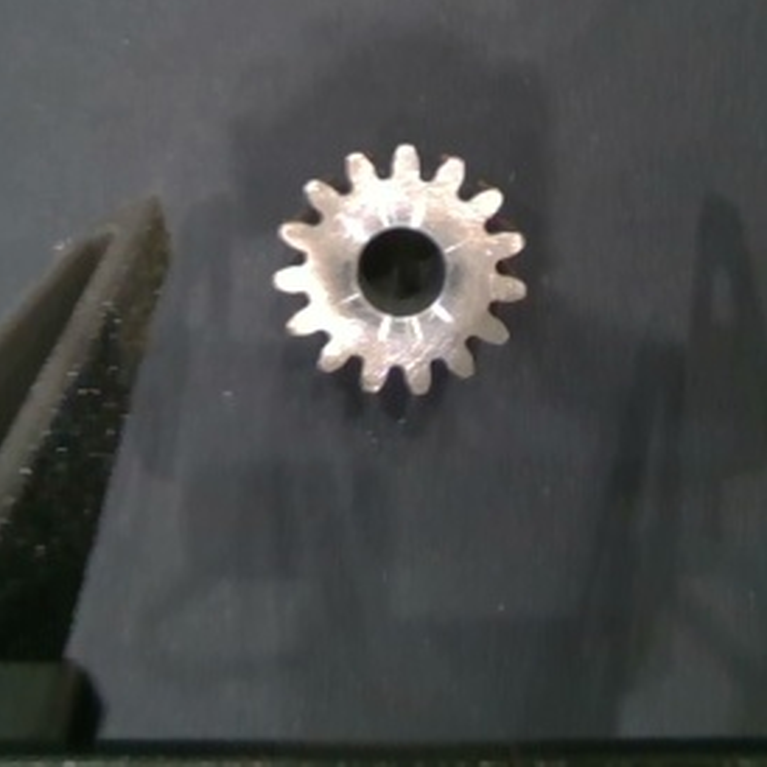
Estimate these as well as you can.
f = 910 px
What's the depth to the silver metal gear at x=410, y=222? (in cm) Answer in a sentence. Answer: The distance between the lens and the silver metal gear at x=410, y=222 is 16.2 cm.
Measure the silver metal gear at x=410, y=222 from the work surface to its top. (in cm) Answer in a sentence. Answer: The silver metal gear at x=410, y=222 rises 1.7 cm from the work surface.
